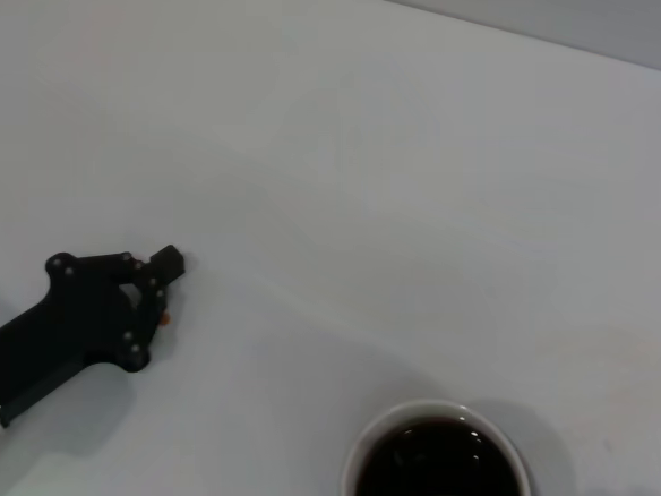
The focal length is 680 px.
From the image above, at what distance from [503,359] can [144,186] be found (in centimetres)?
27.8

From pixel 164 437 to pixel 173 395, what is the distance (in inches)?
0.98

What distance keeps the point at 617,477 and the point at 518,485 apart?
0.054 meters

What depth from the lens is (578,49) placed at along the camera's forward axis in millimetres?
475

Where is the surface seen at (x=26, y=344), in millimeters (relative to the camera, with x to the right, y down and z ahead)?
(-174, 56, 395)

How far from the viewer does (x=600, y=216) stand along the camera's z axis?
414 millimetres

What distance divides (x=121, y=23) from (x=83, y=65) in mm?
51

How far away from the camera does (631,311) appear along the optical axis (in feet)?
1.256

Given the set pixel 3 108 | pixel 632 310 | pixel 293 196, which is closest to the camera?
pixel 632 310

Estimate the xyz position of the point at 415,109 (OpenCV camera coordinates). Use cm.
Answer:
(6.0, -9.7, 48.0)

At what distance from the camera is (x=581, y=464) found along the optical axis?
349 millimetres

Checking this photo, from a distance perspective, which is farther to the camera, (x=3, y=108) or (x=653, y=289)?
(x=3, y=108)

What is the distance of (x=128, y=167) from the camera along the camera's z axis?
0.507 m

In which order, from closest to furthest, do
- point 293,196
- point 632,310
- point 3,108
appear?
point 632,310 < point 293,196 < point 3,108

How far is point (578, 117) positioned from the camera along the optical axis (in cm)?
45.1

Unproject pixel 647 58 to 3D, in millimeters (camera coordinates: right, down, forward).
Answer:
(205, -122, 449)

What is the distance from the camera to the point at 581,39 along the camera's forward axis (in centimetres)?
46.4

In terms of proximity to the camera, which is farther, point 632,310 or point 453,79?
point 453,79

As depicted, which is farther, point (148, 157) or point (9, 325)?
point (148, 157)

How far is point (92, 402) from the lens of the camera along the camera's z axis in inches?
16.65

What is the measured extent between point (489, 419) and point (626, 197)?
0.161 meters

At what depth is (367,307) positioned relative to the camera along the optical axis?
415 millimetres

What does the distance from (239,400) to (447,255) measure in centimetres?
15.3
